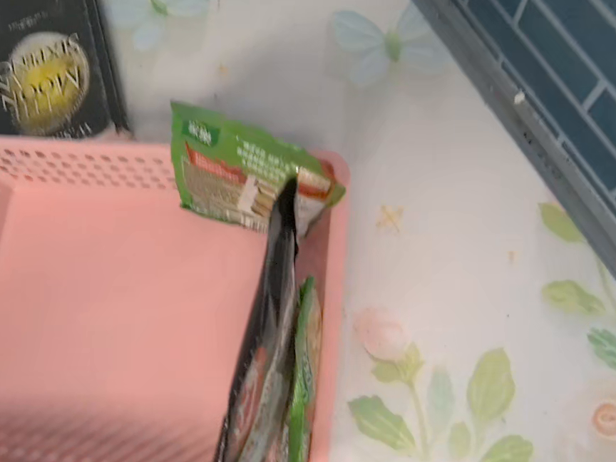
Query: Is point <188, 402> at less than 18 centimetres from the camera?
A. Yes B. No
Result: B
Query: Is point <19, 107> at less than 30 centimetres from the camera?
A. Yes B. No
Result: B
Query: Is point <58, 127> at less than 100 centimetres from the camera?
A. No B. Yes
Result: B
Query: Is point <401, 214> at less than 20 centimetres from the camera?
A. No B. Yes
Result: A
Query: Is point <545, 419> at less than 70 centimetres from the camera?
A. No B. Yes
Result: B
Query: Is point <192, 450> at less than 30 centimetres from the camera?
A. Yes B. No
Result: B
